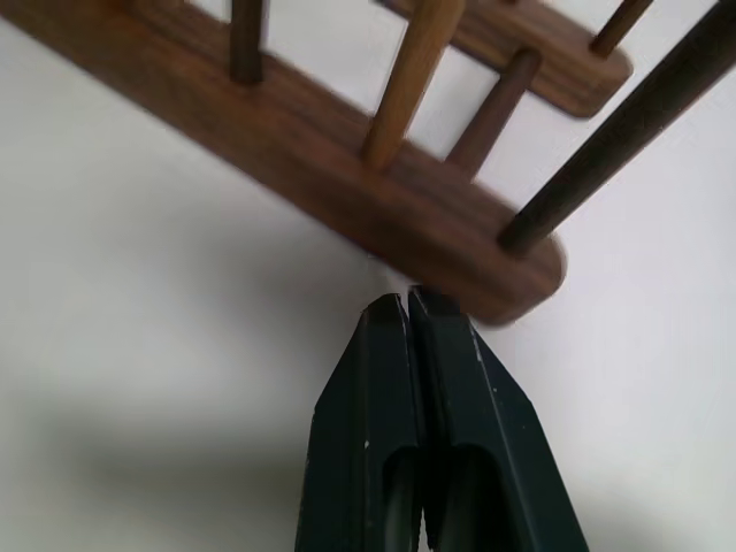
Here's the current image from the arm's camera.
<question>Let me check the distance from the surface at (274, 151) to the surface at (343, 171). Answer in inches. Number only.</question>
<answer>0.7</answer>
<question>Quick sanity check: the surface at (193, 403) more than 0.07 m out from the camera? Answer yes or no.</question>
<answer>yes</answer>
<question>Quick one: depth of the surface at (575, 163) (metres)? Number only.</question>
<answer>0.077</answer>
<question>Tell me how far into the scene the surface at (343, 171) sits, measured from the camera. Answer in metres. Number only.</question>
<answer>0.102</answer>
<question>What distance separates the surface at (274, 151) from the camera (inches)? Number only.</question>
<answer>4.2</answer>
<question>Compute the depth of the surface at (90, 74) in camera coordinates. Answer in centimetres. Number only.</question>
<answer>12.4</answer>
